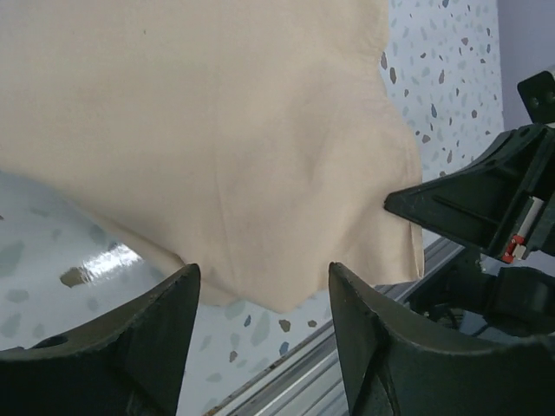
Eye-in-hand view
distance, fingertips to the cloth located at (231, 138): 11.6 centimeters
